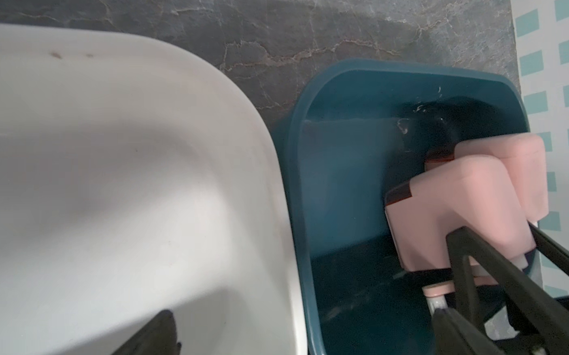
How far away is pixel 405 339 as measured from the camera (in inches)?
6.65

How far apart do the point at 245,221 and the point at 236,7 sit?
5.06 inches

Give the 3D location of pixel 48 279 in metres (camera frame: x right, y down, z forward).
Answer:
(-0.105, 0.043, 0.129)

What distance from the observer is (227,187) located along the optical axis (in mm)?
159

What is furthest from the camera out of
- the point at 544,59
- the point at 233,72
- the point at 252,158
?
the point at 544,59

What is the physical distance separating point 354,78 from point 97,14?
135mm

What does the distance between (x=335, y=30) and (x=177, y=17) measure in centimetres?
11.7

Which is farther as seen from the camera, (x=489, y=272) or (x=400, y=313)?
(x=400, y=313)

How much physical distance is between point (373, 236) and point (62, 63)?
20.9 centimetres

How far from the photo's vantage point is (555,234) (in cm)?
41.6

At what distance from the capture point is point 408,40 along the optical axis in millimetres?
253

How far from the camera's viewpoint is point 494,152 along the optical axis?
0.650 ft

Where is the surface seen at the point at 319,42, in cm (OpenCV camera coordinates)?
(2.7, -9.6, 20.4)

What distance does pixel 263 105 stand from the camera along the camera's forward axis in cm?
18.1

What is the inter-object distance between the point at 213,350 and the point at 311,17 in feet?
0.72

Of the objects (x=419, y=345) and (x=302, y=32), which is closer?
(x=419, y=345)

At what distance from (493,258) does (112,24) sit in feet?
0.79

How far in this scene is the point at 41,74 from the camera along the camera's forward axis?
8.7cm

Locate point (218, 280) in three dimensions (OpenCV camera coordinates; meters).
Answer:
(-0.038, 0.057, 0.163)

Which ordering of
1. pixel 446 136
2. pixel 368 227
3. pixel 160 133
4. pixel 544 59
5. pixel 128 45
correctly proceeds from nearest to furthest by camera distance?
pixel 128 45
pixel 160 133
pixel 368 227
pixel 446 136
pixel 544 59

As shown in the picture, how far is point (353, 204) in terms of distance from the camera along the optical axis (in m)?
0.21

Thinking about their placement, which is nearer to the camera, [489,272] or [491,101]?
[489,272]

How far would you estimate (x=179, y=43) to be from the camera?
0.523 feet
